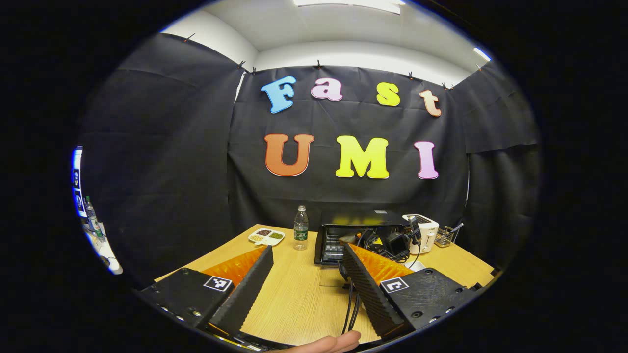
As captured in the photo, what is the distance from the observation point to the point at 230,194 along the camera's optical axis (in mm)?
896

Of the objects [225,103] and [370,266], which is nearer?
[370,266]

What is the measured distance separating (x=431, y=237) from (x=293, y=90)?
1.211 metres

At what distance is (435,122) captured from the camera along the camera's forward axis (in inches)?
31.12

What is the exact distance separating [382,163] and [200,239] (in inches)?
47.10

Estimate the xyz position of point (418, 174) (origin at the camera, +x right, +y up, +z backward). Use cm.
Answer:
(66.1, 4.3, -81.3)

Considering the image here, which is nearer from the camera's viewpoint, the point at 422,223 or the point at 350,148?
the point at 422,223

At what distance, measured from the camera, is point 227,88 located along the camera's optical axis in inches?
29.96

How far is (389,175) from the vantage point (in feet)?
2.789

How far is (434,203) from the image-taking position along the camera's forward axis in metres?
0.784

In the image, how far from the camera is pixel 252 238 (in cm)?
59.1

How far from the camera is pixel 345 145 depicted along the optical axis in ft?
2.897

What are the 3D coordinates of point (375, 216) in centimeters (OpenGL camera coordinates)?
(23.6, -15.2, -53.4)

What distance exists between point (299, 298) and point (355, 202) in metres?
0.664

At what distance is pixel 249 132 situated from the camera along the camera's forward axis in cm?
90.7

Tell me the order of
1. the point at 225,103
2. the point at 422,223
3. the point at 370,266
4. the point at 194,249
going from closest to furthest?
the point at 370,266
the point at 422,223
the point at 194,249
the point at 225,103

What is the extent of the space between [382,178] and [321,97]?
0.706 meters

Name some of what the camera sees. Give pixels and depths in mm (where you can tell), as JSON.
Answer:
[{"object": "wire basket", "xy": [444, 236]}, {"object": "wooden table", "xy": [294, 299]}, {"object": "water bottle", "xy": [301, 228]}, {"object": "oven", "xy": [335, 242]}, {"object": "white toaster", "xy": [426, 231], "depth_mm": 445}, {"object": "white divided dish", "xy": [266, 237], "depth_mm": 624}]
